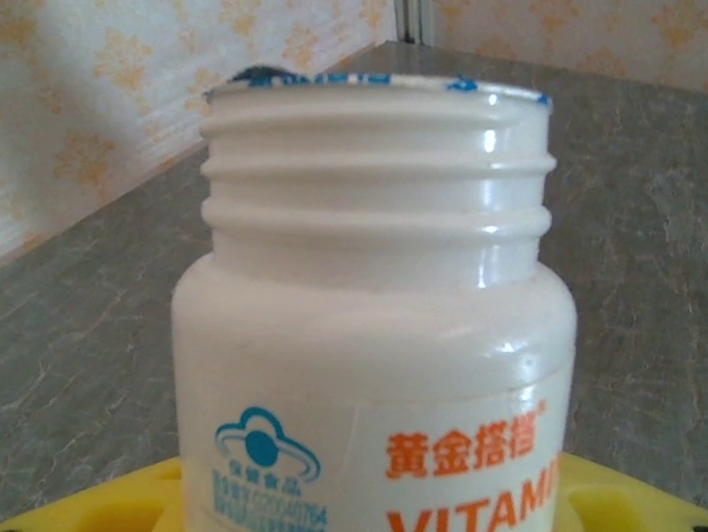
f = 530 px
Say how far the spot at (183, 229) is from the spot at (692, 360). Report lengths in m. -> 0.370 m.
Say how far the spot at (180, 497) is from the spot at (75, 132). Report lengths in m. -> 0.472 m.
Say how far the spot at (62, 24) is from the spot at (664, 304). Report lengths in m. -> 0.488 m.
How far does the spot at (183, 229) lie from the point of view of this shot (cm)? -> 43.7 cm.
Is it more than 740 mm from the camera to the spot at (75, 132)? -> No.
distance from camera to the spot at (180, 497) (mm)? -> 71 mm.
